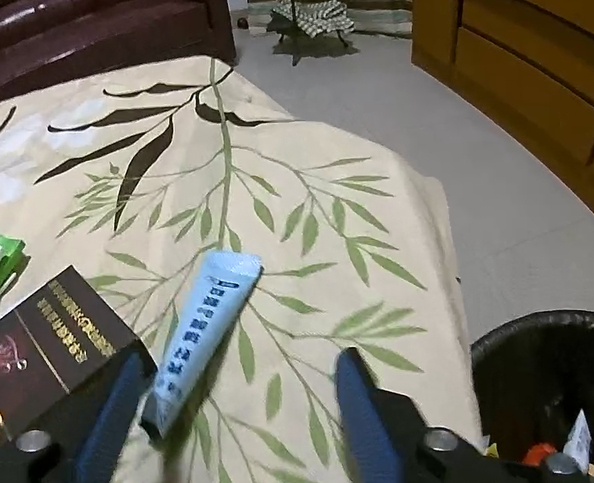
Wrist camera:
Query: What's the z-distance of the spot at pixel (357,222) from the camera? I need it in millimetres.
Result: About 198 mm from the camera.
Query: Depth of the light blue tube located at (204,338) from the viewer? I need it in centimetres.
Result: Somewhere near 14.3 cm.
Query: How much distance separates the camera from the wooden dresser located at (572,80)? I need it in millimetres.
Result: Roughly 974 mm from the viewpoint.
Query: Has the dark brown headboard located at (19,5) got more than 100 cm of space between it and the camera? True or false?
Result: True.
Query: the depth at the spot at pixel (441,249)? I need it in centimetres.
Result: I'd estimate 20.6 cm.
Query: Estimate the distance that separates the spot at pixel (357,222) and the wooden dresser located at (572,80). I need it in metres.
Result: That's roughly 1.180 m.
